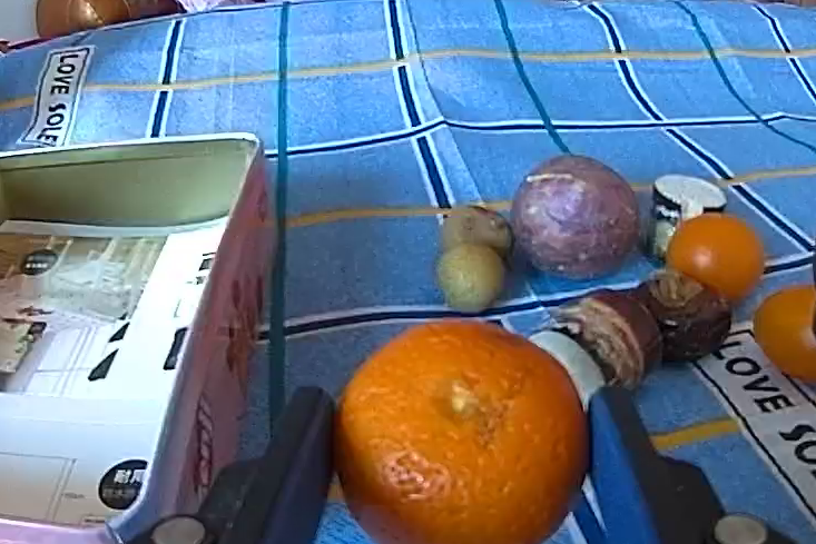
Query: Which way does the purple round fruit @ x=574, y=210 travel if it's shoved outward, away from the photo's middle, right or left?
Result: right
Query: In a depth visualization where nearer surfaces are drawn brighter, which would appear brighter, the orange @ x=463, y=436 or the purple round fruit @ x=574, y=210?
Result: the orange
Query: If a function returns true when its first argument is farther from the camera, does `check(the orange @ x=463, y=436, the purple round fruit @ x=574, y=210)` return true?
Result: no
